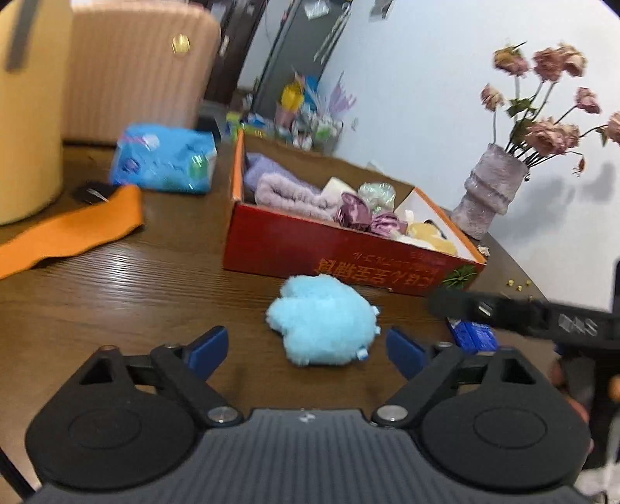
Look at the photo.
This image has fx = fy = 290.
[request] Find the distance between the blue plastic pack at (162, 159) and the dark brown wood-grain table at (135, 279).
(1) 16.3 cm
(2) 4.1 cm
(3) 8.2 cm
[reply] (1) 16.3 cm
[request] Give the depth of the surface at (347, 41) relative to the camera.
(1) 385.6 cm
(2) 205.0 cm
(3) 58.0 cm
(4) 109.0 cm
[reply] (2) 205.0 cm
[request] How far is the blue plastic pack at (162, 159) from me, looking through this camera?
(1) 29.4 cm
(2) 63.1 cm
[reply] (1) 29.4 cm
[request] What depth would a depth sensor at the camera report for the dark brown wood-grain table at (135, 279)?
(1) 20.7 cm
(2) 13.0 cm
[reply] (1) 20.7 cm
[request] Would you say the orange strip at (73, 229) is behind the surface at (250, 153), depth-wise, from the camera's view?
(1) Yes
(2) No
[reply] (2) No
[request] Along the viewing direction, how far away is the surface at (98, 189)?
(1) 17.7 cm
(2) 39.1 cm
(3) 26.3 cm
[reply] (3) 26.3 cm
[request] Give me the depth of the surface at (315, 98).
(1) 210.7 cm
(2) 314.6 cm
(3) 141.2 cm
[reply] (1) 210.7 cm
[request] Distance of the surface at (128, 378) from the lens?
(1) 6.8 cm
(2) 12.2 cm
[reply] (1) 6.8 cm
